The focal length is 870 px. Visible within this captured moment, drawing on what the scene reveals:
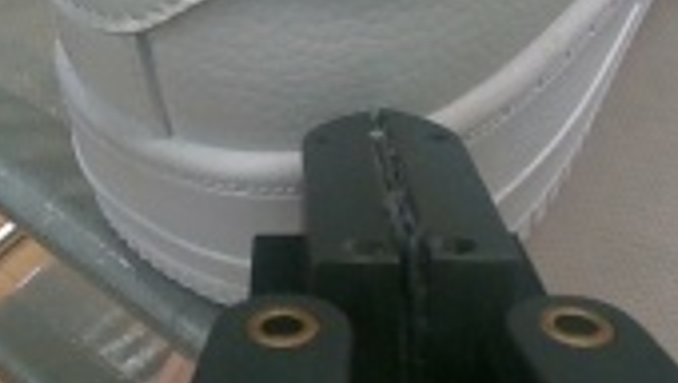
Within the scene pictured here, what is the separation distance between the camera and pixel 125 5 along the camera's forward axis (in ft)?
0.27

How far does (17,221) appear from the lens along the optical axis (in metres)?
0.15

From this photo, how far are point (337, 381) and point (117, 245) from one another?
84 millimetres

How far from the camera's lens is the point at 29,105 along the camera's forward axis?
0.17 m

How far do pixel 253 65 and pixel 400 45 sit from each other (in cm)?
1.6

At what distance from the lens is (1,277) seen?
376 mm

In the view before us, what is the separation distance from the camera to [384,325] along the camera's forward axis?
0.261ft

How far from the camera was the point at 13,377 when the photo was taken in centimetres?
34.3

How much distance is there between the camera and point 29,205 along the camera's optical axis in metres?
0.15

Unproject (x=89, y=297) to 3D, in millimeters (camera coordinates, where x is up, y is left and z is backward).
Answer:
(-44, 106, -365)

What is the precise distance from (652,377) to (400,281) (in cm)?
2.2

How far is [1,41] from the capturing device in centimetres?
19.3

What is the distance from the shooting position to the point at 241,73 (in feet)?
0.29

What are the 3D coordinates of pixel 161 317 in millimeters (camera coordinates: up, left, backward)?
(-18, 25, -123)

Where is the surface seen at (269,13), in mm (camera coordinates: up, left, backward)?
(17, 7, -83)
